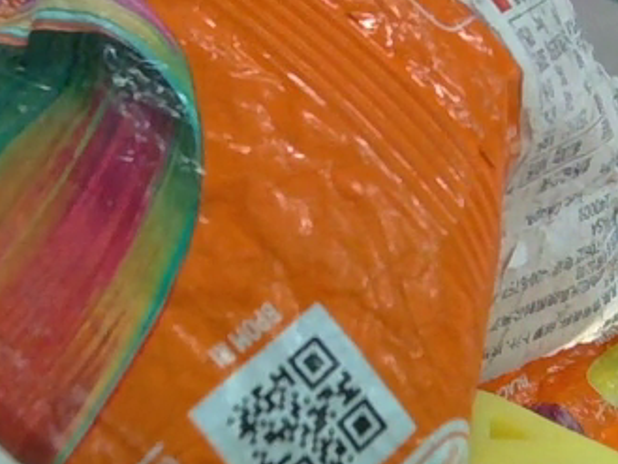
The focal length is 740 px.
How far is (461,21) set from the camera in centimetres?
6.8

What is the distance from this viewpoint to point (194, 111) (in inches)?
2.26

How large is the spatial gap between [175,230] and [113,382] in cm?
1.1

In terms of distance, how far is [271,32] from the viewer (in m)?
0.060

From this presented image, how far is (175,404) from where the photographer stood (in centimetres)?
5.2

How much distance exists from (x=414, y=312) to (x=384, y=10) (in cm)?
2.7

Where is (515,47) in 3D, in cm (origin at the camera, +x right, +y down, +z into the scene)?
(2.1, -1.9, 7.2)

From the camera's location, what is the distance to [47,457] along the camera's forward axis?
5.3cm

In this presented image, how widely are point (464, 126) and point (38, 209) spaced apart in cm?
3.5

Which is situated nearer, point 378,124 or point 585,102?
point 378,124

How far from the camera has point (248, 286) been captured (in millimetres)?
54

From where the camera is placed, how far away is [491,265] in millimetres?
62

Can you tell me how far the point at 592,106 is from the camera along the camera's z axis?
3.26 inches

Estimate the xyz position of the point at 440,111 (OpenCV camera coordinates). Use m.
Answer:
(0.011, -0.010, 0.063)

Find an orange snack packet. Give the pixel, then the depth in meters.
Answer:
[318, 136], 0.058 meters
